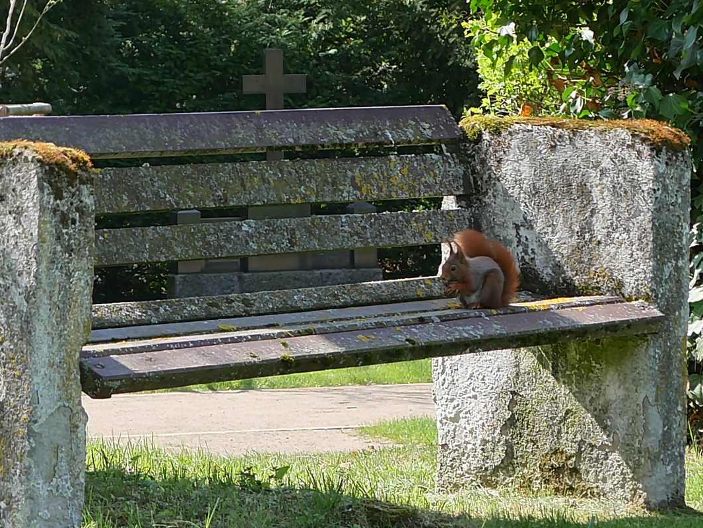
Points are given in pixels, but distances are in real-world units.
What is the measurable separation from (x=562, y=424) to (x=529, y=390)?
0.83 ft

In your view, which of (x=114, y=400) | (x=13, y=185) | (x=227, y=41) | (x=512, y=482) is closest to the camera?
(x=13, y=185)

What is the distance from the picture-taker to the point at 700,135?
1096cm

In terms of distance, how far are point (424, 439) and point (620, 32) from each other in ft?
9.01

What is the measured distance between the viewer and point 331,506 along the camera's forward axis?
870 cm

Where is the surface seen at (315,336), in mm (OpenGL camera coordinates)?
(-114, -232, -7580)

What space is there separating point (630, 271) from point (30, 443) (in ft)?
10.7

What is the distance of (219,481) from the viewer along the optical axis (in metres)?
9.40

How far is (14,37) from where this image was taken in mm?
24569

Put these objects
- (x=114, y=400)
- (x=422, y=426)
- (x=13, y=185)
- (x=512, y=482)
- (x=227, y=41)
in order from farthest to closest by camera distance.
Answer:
1. (x=227, y=41)
2. (x=114, y=400)
3. (x=422, y=426)
4. (x=512, y=482)
5. (x=13, y=185)

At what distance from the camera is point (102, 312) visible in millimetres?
8183

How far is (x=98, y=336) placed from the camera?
7.68 meters

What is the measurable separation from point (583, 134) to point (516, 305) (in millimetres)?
922

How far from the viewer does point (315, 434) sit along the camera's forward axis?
13615mm

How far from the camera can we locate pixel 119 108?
27819 mm

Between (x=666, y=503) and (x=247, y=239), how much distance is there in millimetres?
1953

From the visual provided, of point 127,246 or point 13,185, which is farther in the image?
point 127,246

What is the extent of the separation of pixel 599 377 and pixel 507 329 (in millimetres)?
1387

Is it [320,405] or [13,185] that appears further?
[320,405]

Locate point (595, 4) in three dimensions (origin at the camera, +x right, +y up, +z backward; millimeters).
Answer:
(1206, 1281, -11749)

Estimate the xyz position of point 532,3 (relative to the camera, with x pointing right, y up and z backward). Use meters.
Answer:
(0.90, 1.29, -11.78)

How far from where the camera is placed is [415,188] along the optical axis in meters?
9.64

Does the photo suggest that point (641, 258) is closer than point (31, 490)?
No
